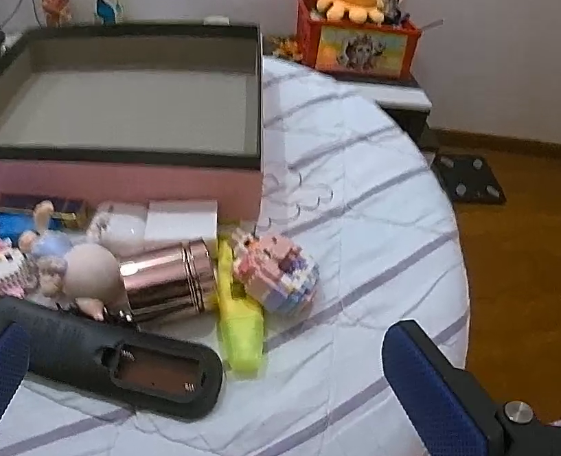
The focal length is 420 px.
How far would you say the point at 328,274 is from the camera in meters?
0.292

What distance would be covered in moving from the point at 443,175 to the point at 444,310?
1.337m

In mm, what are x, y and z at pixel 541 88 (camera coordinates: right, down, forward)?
(1129, -547, 1473)

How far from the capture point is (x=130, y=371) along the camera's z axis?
0.217 m

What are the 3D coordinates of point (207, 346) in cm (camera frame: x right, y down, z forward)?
(-4.1, 6.9, 23.5)

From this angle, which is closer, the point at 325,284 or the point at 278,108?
the point at 325,284

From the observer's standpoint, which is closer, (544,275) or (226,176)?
(226,176)

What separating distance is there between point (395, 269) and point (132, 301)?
0.599 feet

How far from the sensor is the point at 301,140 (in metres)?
0.387

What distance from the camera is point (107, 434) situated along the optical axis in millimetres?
199

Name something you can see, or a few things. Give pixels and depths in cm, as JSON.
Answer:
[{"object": "big pink box", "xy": [101, 177], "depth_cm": 28.5}, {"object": "black remote", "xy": [108, 352], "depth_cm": 21.7}, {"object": "yellow highlighter", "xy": [242, 318], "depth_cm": 24.7}, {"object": "round desk", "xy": [362, 215], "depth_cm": 33.2}, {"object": "rose-gold canister", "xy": [170, 283], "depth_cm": 23.2}]

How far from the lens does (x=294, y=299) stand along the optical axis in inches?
9.77

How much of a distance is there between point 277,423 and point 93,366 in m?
0.107

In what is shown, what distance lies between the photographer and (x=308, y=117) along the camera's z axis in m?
0.412

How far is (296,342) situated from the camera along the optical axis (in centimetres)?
25.5

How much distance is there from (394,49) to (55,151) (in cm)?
104.2

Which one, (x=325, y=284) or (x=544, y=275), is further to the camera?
(x=544, y=275)

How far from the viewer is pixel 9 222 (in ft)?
0.882
